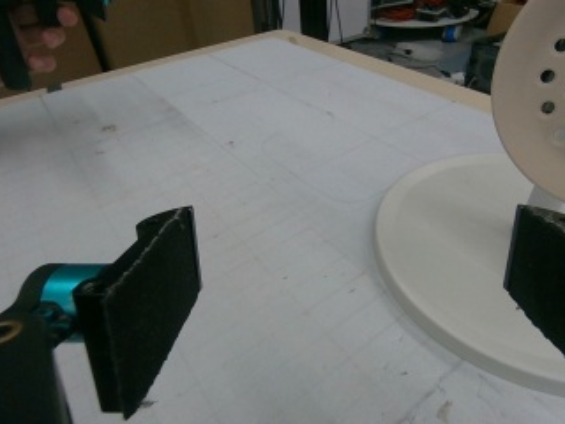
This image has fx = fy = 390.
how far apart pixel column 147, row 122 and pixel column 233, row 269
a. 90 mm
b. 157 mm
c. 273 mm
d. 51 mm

c

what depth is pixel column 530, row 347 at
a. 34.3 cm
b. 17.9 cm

b

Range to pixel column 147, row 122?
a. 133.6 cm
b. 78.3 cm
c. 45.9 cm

c

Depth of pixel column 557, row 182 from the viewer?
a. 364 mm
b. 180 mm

b

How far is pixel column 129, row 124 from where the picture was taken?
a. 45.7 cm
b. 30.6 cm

a

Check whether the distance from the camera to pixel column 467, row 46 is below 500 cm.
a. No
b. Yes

b

